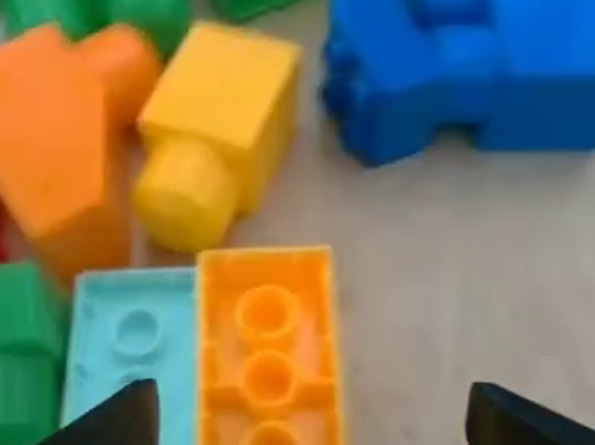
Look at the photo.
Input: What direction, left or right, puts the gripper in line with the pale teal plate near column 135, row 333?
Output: Left, no doubt.
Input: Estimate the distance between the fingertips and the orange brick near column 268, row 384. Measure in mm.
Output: About 27 mm.
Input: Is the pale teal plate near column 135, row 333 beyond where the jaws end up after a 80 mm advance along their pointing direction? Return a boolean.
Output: False
